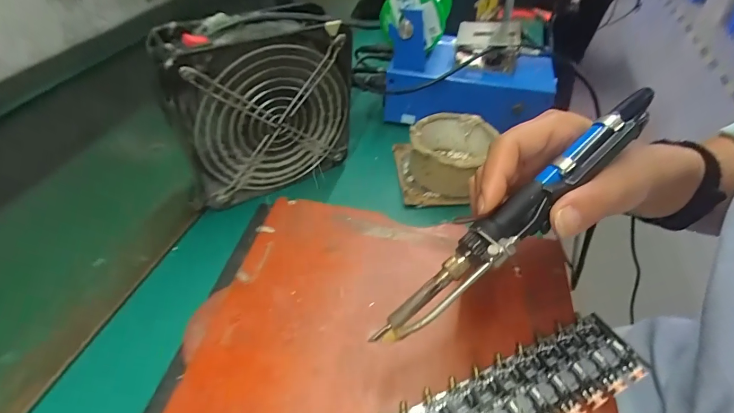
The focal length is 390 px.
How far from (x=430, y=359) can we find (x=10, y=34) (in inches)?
28.71

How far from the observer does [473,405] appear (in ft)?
0.711

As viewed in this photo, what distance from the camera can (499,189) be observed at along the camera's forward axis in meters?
0.218

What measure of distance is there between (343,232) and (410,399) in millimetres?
130

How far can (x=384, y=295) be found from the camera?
0.269m

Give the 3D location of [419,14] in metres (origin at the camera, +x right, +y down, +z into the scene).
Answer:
(0.052, -0.190, 0.389)

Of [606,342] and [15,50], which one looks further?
[15,50]

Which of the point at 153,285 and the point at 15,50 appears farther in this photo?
the point at 15,50

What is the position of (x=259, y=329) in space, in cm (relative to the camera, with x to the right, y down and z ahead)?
(-6.8, 7.8, 24.8)

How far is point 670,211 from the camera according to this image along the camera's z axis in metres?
0.297

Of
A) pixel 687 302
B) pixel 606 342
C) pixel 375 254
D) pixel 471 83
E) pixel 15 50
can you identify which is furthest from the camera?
pixel 687 302

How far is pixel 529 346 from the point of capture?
0.795 ft

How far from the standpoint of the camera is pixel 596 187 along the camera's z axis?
21.1cm

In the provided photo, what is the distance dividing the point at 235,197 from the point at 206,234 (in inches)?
1.74

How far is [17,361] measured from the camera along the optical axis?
0.261 meters

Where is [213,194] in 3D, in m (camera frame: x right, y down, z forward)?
(-0.138, -0.011, 0.355)

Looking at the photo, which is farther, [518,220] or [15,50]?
[15,50]

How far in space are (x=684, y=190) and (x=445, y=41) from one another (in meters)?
0.278

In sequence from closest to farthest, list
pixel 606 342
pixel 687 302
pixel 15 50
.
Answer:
1. pixel 606 342
2. pixel 15 50
3. pixel 687 302

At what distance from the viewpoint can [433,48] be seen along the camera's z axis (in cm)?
43.8

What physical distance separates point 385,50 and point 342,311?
36.2cm

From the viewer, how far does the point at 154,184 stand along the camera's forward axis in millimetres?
450

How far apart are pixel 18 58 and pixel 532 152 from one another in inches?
29.27
